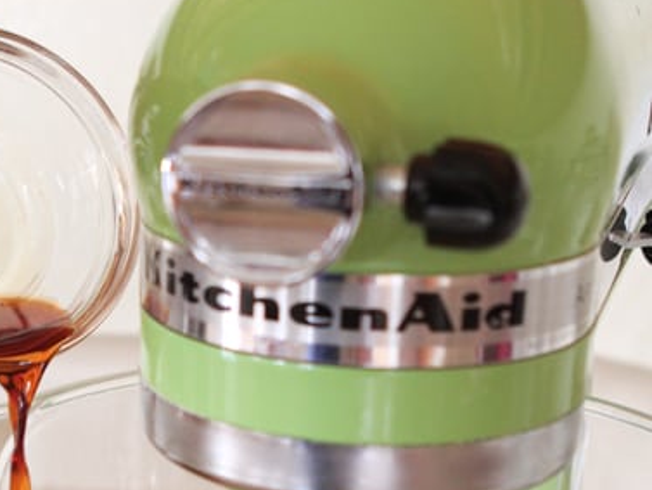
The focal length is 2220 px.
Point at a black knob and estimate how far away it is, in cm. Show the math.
Position in the image: (466, 194)
Edges: (407, 191), (526, 198)
Apparent size = sqrt((526 - 407)**2 + (198 - 191)**2) = 119 px
True size ~ 3.0 cm
Depth = focal length * true size / apparent size = 2220 * 3.0 / 119 = 56.0 cm
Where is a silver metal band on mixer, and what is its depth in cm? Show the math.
Position in the image: (381, 312)
Edges: (146, 309), (595, 315)
Apparent size = sqrt((595 - 146)**2 + (315 - 309)**2) = 449 px
True size ~ 11.6 cm
Depth = focal length * true size / apparent size = 2220 * 11.6 / 449 = 57.4 cm
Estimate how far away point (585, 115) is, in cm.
57.2
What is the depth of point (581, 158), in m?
0.573
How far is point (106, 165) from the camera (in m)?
0.786
